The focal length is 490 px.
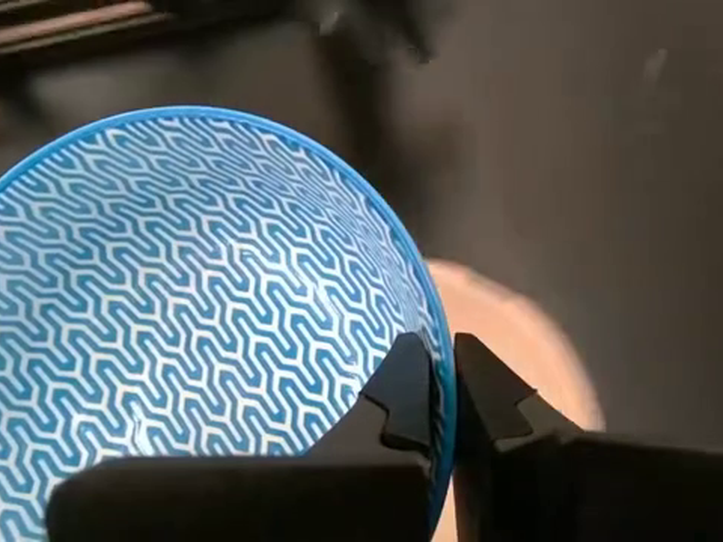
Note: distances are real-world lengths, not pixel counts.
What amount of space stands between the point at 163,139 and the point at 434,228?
0.845 ft

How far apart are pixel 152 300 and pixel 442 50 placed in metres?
0.366

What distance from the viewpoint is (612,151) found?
1.207ft

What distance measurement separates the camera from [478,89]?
39.9 cm

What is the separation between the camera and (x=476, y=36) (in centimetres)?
42.0

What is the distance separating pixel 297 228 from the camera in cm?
12.8

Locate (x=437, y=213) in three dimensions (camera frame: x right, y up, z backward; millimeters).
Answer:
(57, 43, -362)

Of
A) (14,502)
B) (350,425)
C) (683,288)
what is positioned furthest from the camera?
(683,288)

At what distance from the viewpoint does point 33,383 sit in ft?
0.432

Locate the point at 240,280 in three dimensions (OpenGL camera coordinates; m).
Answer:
(-0.033, -0.003, -0.135)

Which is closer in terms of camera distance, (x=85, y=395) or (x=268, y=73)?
(x=85, y=395)

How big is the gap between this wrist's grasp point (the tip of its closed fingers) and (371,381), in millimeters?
31

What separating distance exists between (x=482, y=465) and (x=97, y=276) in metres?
0.117

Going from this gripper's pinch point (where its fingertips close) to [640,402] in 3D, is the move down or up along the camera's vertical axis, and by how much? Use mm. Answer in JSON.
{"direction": "down", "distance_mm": 62}

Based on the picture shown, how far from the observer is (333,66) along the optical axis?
1.389 ft

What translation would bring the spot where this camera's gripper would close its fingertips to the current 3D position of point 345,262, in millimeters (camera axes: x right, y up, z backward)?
(-16, 21, -18)

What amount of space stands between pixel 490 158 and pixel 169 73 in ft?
0.985

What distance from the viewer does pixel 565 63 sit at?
0.398 meters

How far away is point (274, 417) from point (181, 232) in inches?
2.22

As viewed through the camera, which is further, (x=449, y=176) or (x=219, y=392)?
(x=449, y=176)

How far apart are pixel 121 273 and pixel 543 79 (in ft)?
1.218

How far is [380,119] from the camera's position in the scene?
398 millimetres

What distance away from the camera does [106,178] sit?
12.7 cm

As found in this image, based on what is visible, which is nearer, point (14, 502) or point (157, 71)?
point (14, 502)

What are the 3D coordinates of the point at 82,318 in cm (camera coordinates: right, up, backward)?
(-7.8, -1.3, -13.6)

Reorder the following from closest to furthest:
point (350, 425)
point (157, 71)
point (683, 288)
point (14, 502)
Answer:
point (350, 425) < point (14, 502) < point (683, 288) < point (157, 71)

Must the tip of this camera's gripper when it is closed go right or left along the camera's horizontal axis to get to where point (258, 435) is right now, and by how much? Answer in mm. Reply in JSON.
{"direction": "left", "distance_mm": 40}
